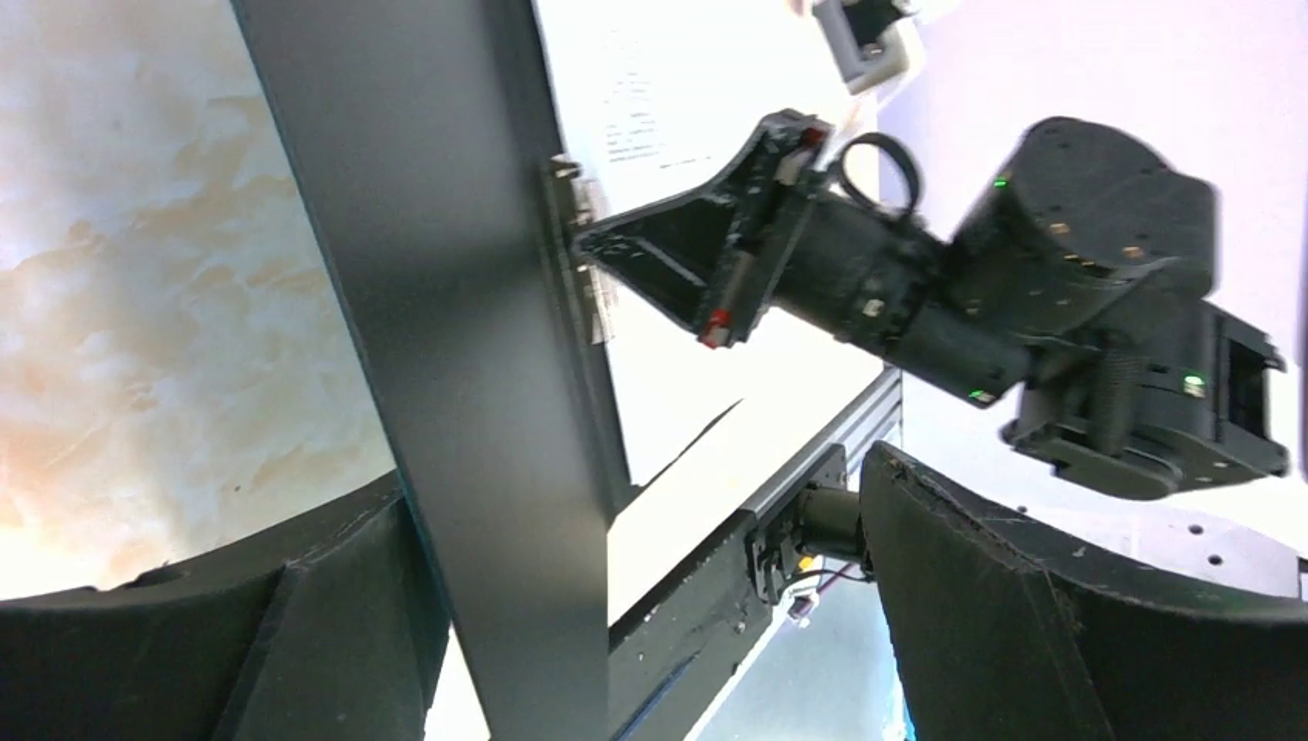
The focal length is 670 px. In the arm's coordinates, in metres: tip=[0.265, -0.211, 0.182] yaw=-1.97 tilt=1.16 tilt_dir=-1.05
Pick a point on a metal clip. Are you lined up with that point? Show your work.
Metal clip: pixel (593, 294)
Spot straight below the gripper: (303, 408)
Gap right in the image ≈ 0.154 m
Gap up in the image ≈ 0.050 m
Image right, in the arm's axes = (cos(yaw), sin(yaw)) = (cos(-1.97), sin(-1.97)) = (-0.389, -0.921)
Image up, in the arm's axes = (-sin(yaw), cos(yaw)) = (0.921, -0.389)
Move = gap right × image right + gap up × image up = 0.154 × (-0.389, -0.921) + 0.050 × (0.921, -0.389) = (-0.014, -0.161) m
Target = tip + move = (0.265, -0.211) + (-0.014, -0.161) = (0.251, -0.372) m
Length of the move = √((-0.014)² + (-0.161)²) = 0.162 m
Lined up (within 0.02 m)? 0.162 ≥ 0.02, so no
